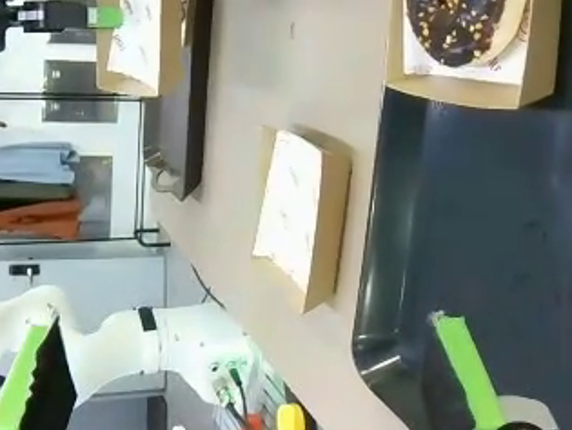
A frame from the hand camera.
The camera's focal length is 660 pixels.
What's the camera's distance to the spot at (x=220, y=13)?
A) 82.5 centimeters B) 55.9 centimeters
A
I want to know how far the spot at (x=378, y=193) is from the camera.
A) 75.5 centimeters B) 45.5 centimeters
B
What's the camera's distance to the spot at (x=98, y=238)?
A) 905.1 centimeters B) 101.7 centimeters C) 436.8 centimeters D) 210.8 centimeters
C
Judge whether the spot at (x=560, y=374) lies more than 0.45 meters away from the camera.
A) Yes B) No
B
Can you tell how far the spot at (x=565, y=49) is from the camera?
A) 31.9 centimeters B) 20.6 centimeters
A
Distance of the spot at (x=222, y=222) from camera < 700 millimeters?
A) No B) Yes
A
